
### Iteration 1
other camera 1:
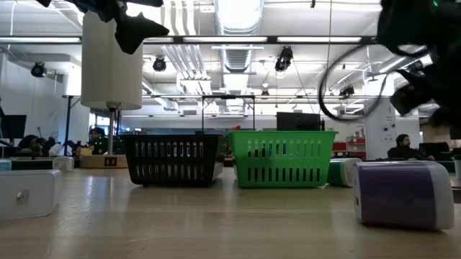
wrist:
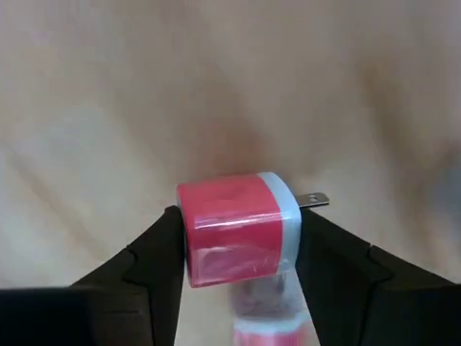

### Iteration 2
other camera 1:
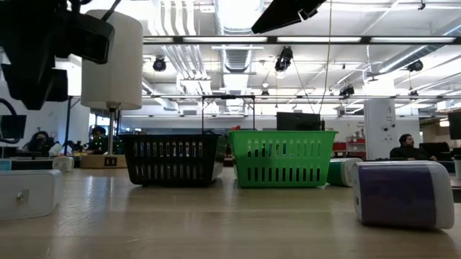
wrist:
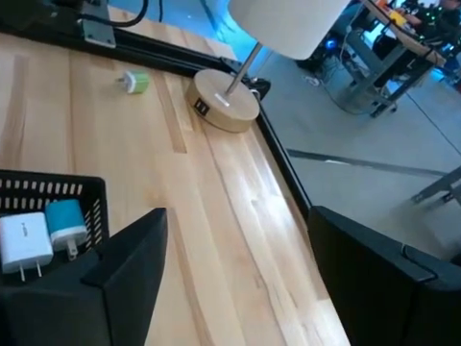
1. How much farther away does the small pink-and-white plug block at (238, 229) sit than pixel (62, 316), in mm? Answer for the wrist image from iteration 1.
Just about 55 mm.
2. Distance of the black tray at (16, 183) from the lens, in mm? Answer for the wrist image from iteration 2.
279 mm or so.
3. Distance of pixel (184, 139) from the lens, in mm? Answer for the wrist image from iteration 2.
Close to 499 mm.
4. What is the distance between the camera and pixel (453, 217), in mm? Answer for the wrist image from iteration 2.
Estimated at 2960 mm.
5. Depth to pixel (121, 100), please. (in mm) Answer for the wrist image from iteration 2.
The depth is 482 mm.
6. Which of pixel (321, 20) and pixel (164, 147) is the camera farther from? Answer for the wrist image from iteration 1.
Pixel (164, 147) sits farther back.
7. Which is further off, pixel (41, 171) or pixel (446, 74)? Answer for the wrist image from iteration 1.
I'd go with pixel (41, 171).
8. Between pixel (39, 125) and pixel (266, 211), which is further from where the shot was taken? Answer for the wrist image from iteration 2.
Looks like pixel (266, 211).
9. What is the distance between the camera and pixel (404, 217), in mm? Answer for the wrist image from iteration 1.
Around 117 mm.
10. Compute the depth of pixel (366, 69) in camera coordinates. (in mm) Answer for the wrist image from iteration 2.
Its depth is about 3313 mm.
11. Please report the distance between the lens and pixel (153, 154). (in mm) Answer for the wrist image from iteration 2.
That's 446 mm.
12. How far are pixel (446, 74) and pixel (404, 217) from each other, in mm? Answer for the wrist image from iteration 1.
My estimate is 51 mm.
